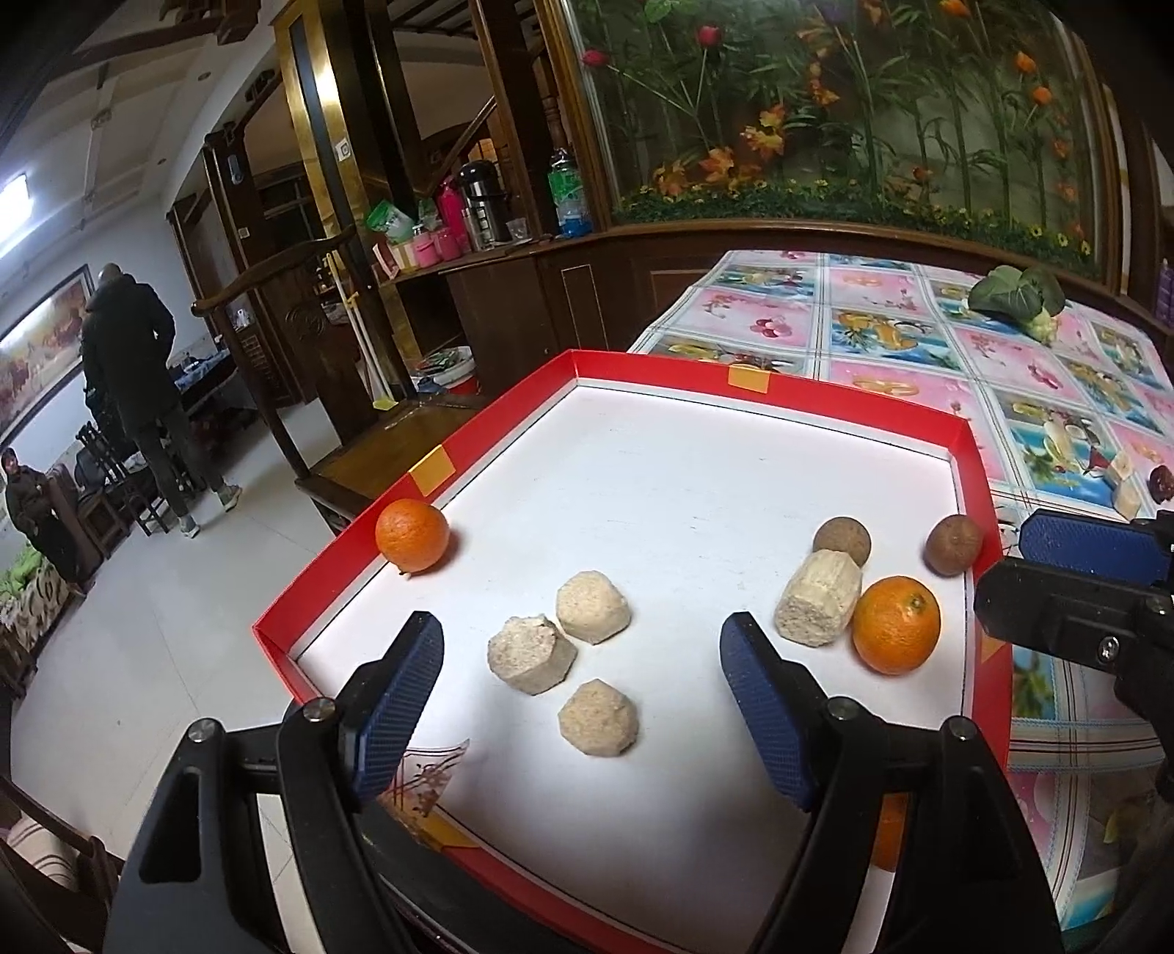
Input: In this image, is the orange at pixel (412, 535) narrower than 0.01 meters? Format: JSON
Output: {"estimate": false}
Input: What depth does the camera see the red-rimmed white tray at pixel (969, 470) at? [m] Roughly is fine. Format: JSON
Output: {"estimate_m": 0.16}
